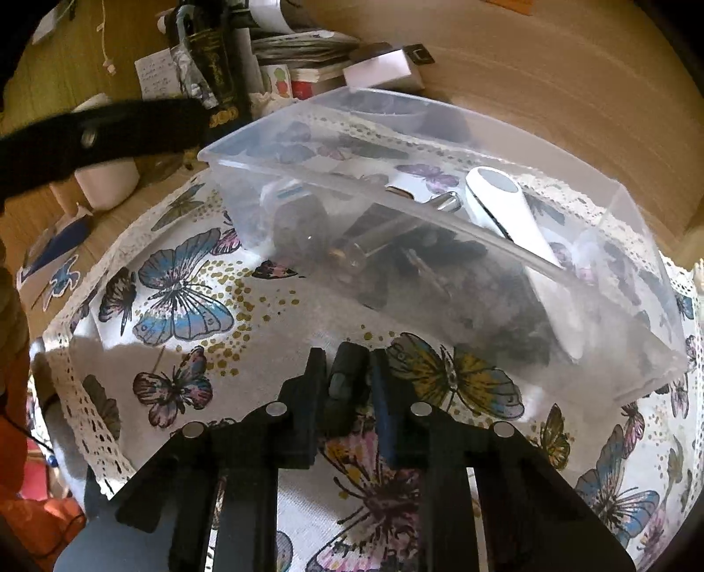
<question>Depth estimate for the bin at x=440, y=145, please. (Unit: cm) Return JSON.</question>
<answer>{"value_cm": 21.9}</answer>
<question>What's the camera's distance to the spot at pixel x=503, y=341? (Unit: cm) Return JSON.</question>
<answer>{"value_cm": 10.4}</answer>
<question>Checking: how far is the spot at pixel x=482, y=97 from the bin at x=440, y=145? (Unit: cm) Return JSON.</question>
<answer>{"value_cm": 11.6}</answer>
